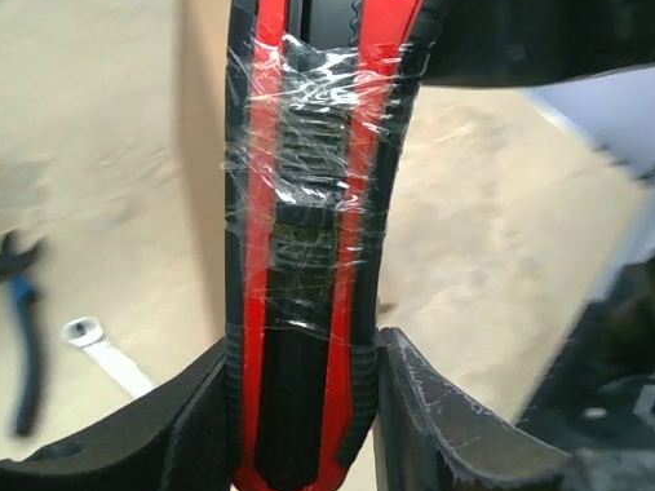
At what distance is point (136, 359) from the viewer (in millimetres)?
406

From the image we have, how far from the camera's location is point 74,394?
15.14 inches

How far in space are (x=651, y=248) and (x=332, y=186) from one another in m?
0.604

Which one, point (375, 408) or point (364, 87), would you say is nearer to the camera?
point (364, 87)

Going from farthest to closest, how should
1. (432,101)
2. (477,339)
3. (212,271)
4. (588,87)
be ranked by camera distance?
(588,87) > (432,101) > (477,339) > (212,271)

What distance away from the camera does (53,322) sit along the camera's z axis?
0.406 metres

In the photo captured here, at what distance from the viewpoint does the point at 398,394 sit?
0.328ft

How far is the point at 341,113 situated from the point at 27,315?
37.0 centimetres

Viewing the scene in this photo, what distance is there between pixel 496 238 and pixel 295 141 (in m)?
0.484

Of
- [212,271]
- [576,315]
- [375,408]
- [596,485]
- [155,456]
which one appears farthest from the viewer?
[576,315]

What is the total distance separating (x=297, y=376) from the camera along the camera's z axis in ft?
0.366

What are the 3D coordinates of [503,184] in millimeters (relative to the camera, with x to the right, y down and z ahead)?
(189, -66, 591)

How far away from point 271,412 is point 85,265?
14.40 inches

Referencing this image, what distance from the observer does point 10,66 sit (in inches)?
20.35

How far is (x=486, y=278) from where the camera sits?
52.0 centimetres

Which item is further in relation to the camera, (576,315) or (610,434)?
(576,315)

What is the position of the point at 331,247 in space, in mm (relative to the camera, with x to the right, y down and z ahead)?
(1, 0, 104)

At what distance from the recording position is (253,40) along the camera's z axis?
94mm

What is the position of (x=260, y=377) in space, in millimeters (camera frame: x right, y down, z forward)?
(-13, 27, 112)

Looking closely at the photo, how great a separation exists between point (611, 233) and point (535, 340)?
0.183m

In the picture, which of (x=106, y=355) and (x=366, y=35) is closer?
(x=366, y=35)

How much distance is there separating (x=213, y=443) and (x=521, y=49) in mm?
116

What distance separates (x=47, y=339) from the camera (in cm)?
39.9
